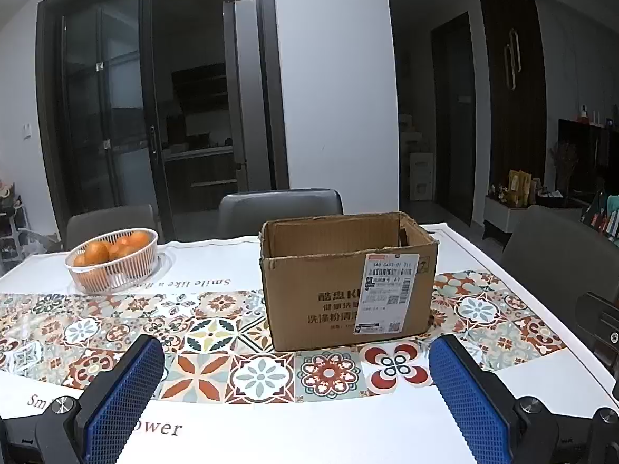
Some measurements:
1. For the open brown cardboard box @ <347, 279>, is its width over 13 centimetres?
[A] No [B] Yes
B
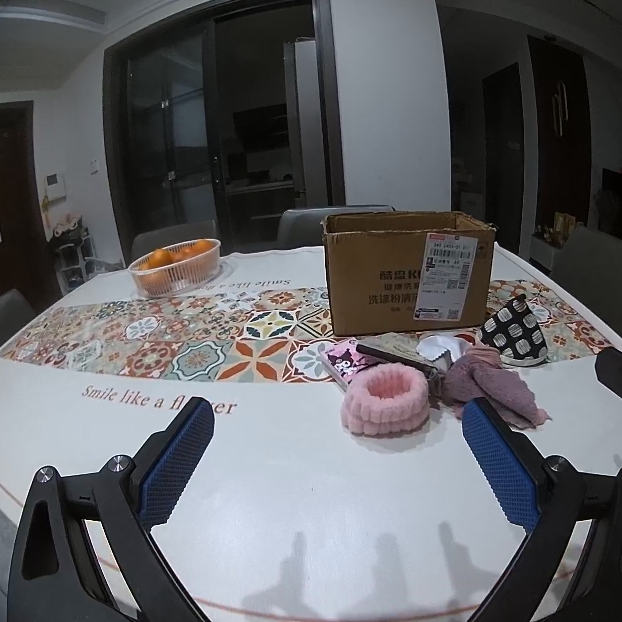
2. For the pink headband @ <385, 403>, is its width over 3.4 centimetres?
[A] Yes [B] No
A
